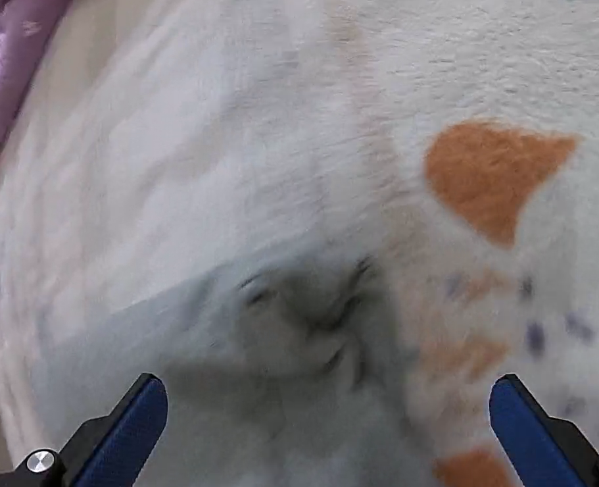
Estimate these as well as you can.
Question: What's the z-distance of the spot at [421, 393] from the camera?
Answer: It's roughly 146 mm from the lens.

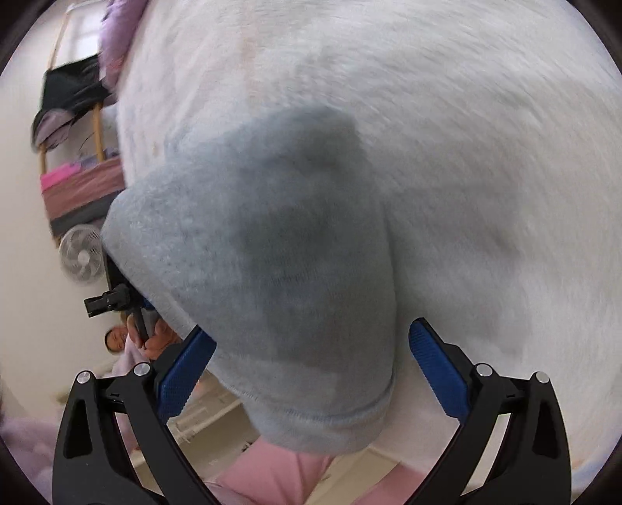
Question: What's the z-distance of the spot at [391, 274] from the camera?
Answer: It's roughly 108 mm from the lens.

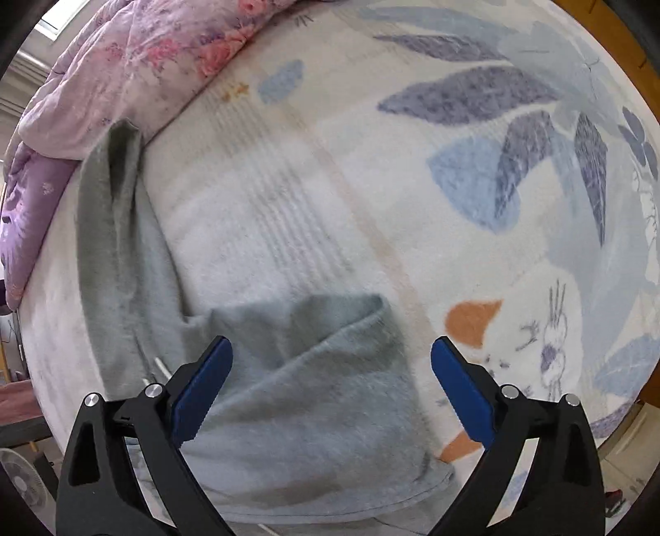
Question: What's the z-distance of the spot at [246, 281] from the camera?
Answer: It's roughly 240 mm from the lens.

